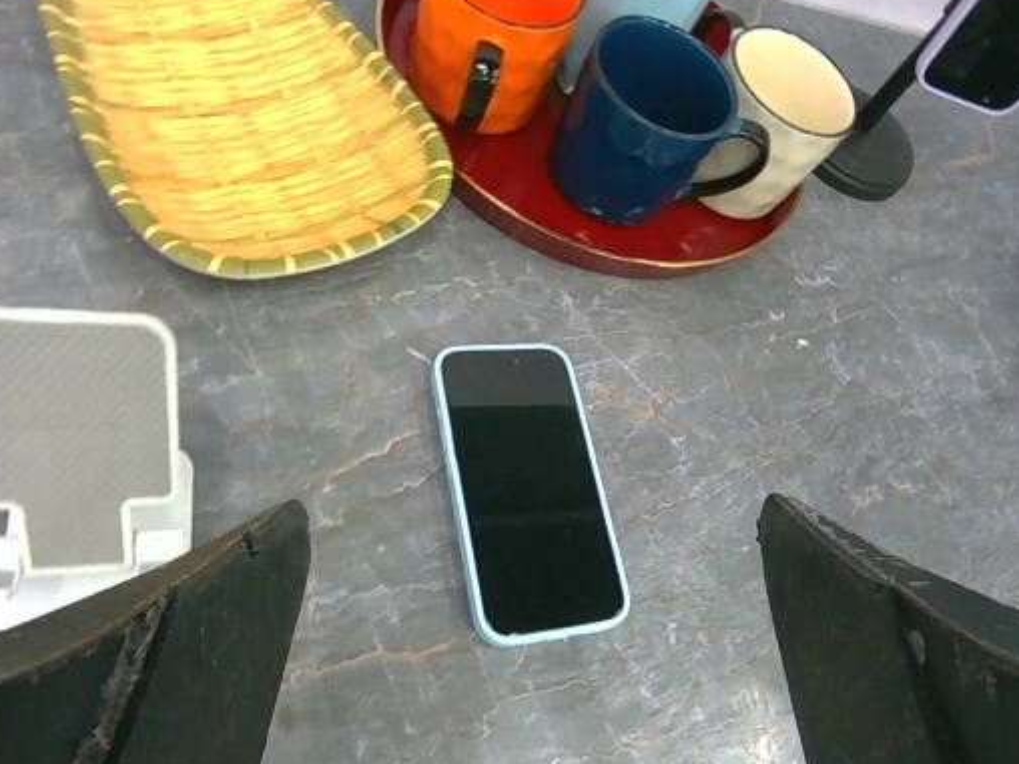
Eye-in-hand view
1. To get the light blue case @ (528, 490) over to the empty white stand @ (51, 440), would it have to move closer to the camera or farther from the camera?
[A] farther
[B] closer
B
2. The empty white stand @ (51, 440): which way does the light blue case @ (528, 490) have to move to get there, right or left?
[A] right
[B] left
B
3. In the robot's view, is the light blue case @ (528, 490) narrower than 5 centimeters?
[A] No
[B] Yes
A
